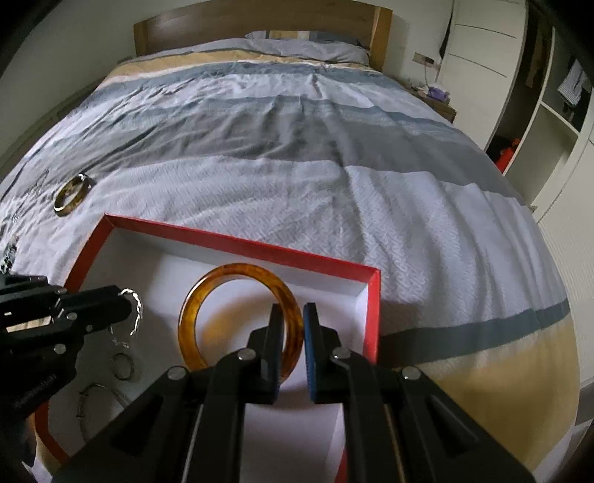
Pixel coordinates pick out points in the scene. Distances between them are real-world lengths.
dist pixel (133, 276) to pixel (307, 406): 0.157 meters.
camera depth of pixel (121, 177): 0.222 meters.
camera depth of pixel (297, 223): 0.179 meters.
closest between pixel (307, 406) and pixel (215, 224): Pixel (307, 406).
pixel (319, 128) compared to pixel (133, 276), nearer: Pixel (133, 276).
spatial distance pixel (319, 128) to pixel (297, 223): 0.192 meters.
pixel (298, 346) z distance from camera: 0.113 meters.
